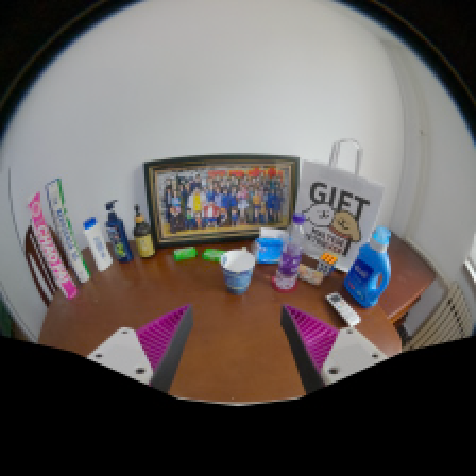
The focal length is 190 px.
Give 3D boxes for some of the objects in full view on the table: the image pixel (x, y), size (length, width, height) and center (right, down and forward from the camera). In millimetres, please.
1. blue and white cup: [236, 266]; [93, 89, 109]; [0, 103, 521] mm

